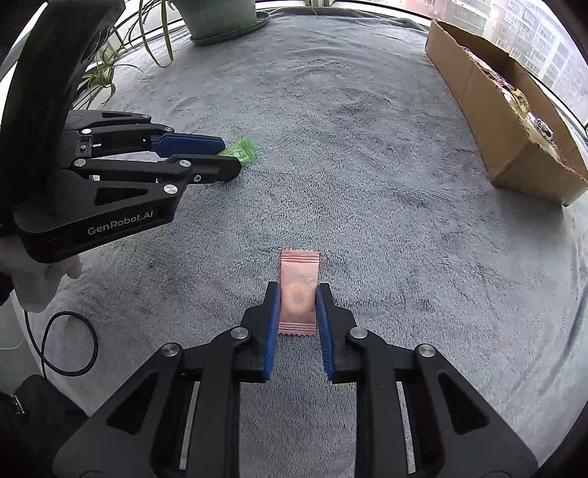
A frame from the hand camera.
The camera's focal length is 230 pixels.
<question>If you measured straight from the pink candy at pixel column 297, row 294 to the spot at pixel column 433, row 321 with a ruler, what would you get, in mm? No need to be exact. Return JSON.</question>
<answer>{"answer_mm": 87}</answer>
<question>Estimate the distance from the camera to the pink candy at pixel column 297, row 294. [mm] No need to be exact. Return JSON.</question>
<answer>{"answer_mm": 124}</answer>
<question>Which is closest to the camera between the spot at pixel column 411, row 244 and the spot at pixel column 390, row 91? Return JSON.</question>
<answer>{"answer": "spot at pixel column 411, row 244"}</answer>
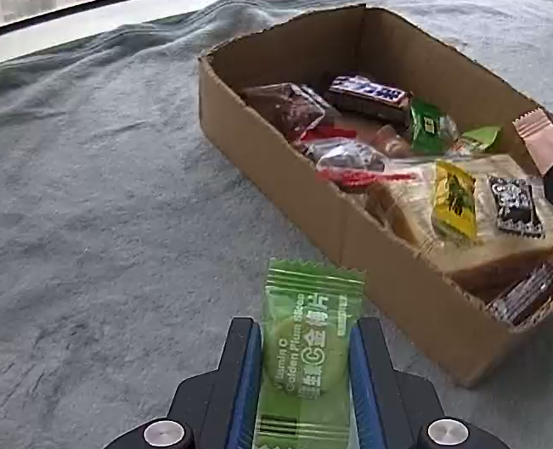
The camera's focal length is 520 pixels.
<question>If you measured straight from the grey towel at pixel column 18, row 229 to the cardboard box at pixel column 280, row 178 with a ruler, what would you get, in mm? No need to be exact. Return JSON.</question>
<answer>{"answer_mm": 168}</answer>
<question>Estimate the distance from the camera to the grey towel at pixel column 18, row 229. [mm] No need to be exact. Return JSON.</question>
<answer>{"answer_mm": 302}</answer>
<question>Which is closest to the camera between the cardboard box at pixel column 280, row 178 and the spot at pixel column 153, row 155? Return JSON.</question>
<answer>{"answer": "cardboard box at pixel column 280, row 178"}</answer>
